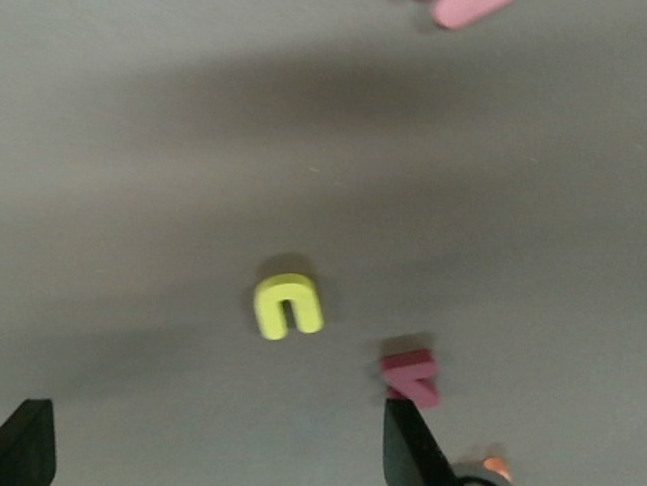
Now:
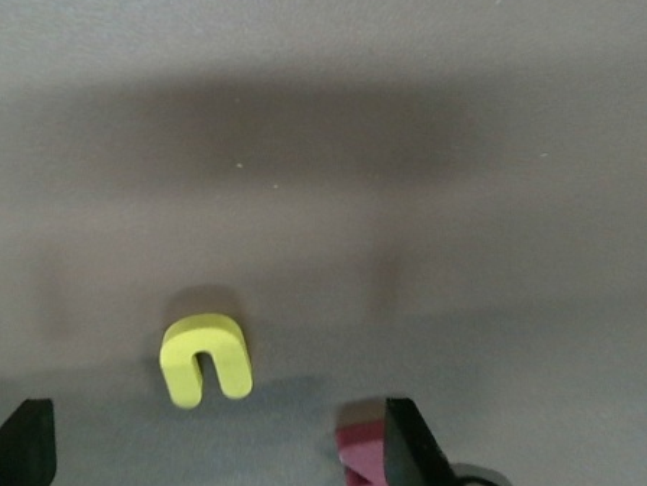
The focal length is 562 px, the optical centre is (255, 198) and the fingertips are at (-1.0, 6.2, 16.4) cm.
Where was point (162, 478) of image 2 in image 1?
[250, 394]
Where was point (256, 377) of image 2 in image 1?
[326, 317]
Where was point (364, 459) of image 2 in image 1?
[403, 379]
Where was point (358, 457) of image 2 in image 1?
[398, 377]
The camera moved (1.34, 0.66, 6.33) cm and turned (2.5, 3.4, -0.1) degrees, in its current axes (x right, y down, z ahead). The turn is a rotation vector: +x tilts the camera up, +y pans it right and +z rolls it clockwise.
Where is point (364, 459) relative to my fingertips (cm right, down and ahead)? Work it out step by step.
Same point in image 1: (403, 379)
Lens distortion: small
Corrected for the turn = (403, 379) rotated by (-2.5, -3.4, 0.1) degrees = (369, 404)
Disparity in y = 404 - 459 = -55 px
Pixels from centre = 404 - 198 = 206 px
Depth = (focal length * move down - pixels from centre * move ahead) / disparity = (562 * 0.66 - 206 * 6.33) / (-55) = (370.92 - 1303.98) / (-55) = -933.06 / (-55) = 17.0 cm
Right of the camera = (x - centre x) * depth / focal length = (364 - 255) * 17.0 / 562 = 3.3 cm
Down from the camera = (y - centre y) * depth / focal length = (459 - 198) * 17.0 / 562 = 7.9 cm
Offset = (right, down, depth) - fingertips = (3.3, 7.9, 17.0) - (-1.0, 6.2, 16.4) = (4.3, 1.7, 0.6) cm
Would the fingertips close on that exact spot? maybe
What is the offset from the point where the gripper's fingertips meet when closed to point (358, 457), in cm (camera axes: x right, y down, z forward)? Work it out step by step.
Same point in image 1: (398, 377)
Lens distortion: small
Corrected for the turn = (398, 377) rotated by (-2.5, -3.4, 0.1) degrees = (364, 402)
Disparity in y = 402 - 457 = -55 px
Pixels from centre = 402 - 198 = 204 px
Depth = (focal length * move down - pixels from centre * move ahead) / disparity = (562 * 0.66 - 204 * 6.33) / (-55) = (370.92 - 1291.32) / (-55) = -920.4 / (-55) = 16.7 cm
Right of the camera = (x - centre x) * depth / focal length = (358 - 255) * 16.7 / 562 = 3.1 cm
Down from the camera = (y - centre y) * depth / focal length = (457 - 198) * 16.7 / 562 = 7.7 cm
Offset = (right, down, depth) - fingertips = (3.1, 7.7, 16.7) - (-1.0, 6.2, 16.4) = (4.1, 1.5, 0.3) cm
Would the fingertips close on that exact spot? maybe
